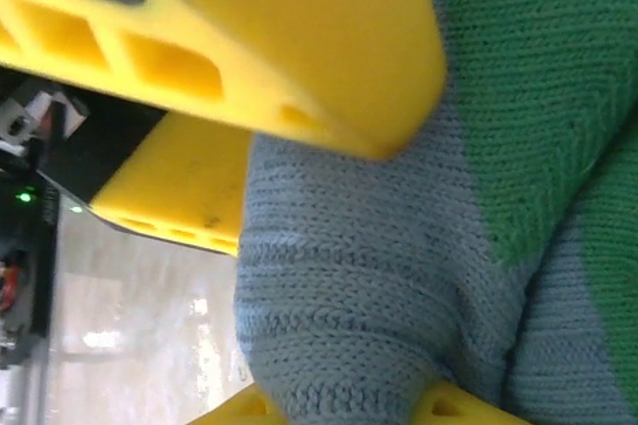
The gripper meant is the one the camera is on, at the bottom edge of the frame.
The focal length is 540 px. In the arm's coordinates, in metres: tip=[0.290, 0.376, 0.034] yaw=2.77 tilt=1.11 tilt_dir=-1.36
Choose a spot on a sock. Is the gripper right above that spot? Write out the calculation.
Sock: pixel (386, 273)
Going straight down, the gripper lands at: (409, 417)
Offset right in the picture ≈ 0.028 m, after correcting for the viewing angle (in raw pixels, the point is left of the landing spot)
Offset up in the picture ≈ 0.016 m
Picture right, in the arm's axes = (cos(yaw), sin(yaw)) = (cos(2.77), sin(2.77)) = (-0.932, 0.363)
Picture up, in the arm's axes = (-sin(yaw), cos(yaw)) = (-0.363, -0.932)
Move = offset right × picture right + offset up × picture up = 0.028 × (-0.932, 0.363) + 0.016 × (-0.363, -0.932) = (-0.032, -0.005) m
Goal = tip + move = (0.290, 0.376) + (-0.032, -0.005) = (0.258, 0.371) m
Distance to move = √((-0.032)² + (-0.005)²) = 0.032 m
Lined up (within 0.02 m)? 0.032 ≥ 0.02, so no
